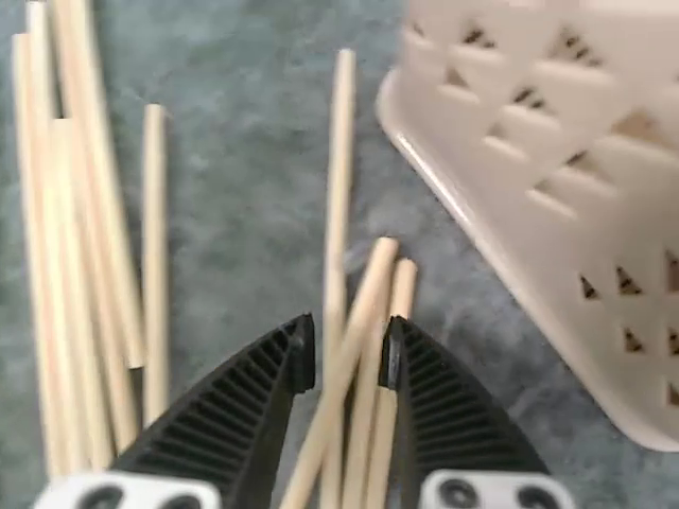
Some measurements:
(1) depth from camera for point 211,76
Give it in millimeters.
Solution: Its depth is about 160 mm.
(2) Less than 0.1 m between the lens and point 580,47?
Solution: Yes
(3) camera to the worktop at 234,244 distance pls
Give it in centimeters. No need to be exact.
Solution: Its depth is about 15 cm.
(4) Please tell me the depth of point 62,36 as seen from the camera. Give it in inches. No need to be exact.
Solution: About 6 in.
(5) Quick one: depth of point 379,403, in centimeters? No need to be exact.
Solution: I'd say 14 cm.
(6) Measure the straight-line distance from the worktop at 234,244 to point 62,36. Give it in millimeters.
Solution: ~93 mm
